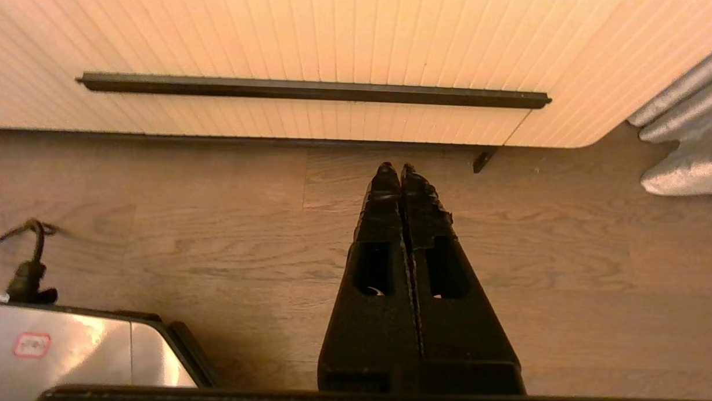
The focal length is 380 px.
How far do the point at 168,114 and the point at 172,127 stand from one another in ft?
0.134

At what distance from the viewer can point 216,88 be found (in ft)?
1.549

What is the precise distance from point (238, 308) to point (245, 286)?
38 mm

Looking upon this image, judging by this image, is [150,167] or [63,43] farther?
[150,167]

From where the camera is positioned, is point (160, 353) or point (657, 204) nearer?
point (160, 353)

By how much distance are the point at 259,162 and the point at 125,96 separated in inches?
9.90

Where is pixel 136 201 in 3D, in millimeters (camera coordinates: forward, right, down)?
(702, -408, 3)

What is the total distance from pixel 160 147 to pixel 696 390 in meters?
1.029

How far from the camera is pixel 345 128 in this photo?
0.586 metres

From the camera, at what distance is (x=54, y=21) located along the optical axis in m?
0.392

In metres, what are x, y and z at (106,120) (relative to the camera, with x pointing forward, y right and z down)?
(0.575, -0.381, -0.123)

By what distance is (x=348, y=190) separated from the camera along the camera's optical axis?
0.707 m

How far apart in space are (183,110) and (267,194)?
20.9cm

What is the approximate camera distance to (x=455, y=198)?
0.708 m

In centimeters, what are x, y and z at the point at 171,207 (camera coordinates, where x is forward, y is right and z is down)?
(69.3, -34.0, 1.3)

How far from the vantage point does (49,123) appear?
590mm

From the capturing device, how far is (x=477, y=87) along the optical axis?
1.559ft

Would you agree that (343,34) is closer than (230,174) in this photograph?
Yes

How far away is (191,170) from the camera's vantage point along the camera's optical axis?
71.6cm

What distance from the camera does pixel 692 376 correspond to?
0.598 meters

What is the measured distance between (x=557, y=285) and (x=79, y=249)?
2.789 ft
